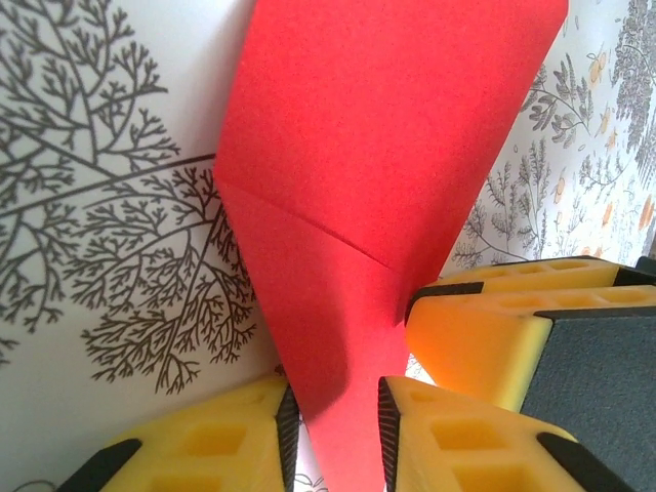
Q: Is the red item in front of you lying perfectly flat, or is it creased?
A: Creased, with a fold line across it
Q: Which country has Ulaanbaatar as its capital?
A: Mongolia
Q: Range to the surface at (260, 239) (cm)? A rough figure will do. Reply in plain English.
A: From the lens, the surface at (260, 239) is about 8 centimeters away.
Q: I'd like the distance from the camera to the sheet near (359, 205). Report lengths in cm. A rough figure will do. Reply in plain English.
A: Measured from the camera, the sheet near (359, 205) is 10 centimeters away.
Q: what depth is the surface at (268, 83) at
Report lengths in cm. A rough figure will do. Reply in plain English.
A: Relative to the camera, the surface at (268, 83) sits at a depth of 7 centimeters.
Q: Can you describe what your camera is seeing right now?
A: A creased red sheet lies over a white surface printed with plant drawings, with yellow and black gripper parts around it.
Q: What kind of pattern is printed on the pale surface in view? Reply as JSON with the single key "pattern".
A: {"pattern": "branching plants"}
